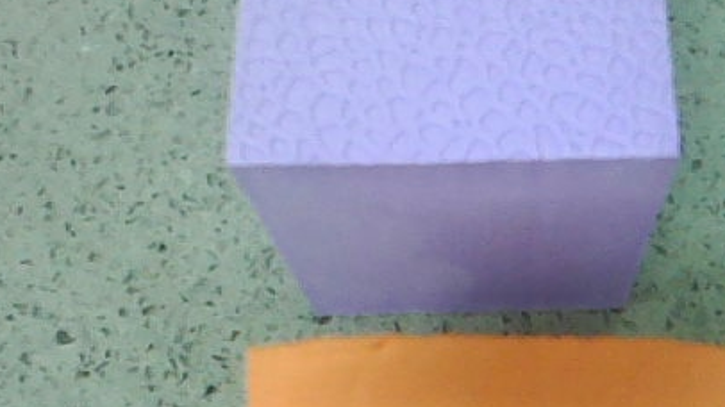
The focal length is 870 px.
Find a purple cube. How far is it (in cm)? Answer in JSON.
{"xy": [454, 138], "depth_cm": 11.6}
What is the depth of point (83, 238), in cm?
17.8
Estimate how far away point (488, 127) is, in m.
0.117
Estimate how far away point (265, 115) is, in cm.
11.8
